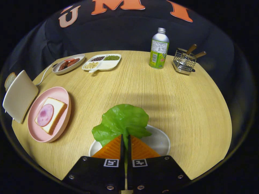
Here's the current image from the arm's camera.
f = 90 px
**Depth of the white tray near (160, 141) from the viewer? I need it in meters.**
0.154

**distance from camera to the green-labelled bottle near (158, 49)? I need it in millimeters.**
252

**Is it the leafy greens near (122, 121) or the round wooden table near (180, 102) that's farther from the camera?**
round wooden table

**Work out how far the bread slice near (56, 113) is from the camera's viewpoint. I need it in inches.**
6.8

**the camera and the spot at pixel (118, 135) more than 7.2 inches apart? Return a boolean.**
False

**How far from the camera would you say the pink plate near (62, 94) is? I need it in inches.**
8.9

